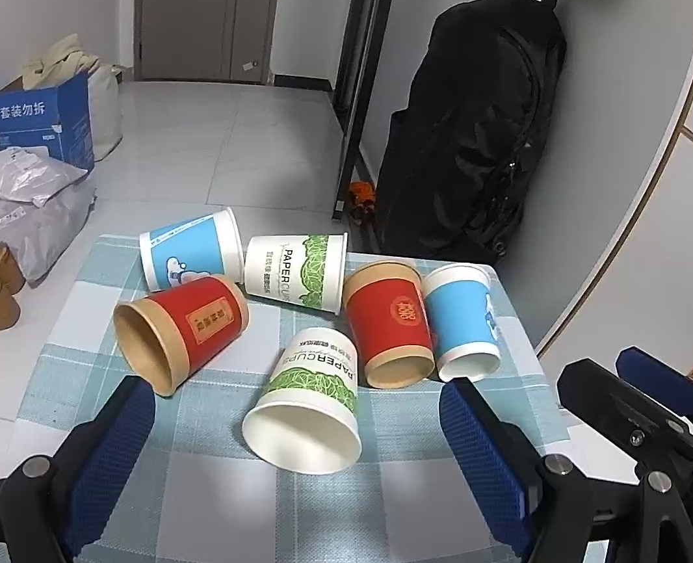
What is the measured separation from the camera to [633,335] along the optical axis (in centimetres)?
54.8

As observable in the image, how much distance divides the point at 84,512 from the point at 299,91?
2.422 m

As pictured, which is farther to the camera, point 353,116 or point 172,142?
point 172,142

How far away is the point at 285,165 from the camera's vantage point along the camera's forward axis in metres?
1.424

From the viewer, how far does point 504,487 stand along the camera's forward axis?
0.235ft

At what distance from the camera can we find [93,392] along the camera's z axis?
0.234 metres

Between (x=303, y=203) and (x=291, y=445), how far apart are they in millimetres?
1076

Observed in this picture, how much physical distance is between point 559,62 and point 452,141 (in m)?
0.192

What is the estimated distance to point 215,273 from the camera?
1.008 ft

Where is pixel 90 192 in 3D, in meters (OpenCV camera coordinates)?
(-0.727, -0.258, 0.961)

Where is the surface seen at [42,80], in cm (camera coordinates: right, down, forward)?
(-97.5, -67.5, 91.1)

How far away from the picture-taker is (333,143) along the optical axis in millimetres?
1654

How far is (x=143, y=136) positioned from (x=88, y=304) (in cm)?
141.8

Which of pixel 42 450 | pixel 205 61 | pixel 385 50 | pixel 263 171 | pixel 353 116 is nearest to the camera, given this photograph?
pixel 42 450

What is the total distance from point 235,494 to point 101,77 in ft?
4.525

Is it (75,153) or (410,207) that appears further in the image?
(75,153)

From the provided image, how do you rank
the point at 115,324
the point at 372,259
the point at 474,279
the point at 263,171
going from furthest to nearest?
the point at 263,171 → the point at 372,259 → the point at 474,279 → the point at 115,324

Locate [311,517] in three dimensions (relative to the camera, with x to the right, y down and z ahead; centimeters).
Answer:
(-1.8, 14.4, 21.5)

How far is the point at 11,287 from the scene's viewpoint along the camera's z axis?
687 millimetres

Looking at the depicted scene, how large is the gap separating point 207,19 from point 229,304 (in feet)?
7.525

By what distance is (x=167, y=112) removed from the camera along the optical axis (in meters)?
1.639

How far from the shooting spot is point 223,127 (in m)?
1.585
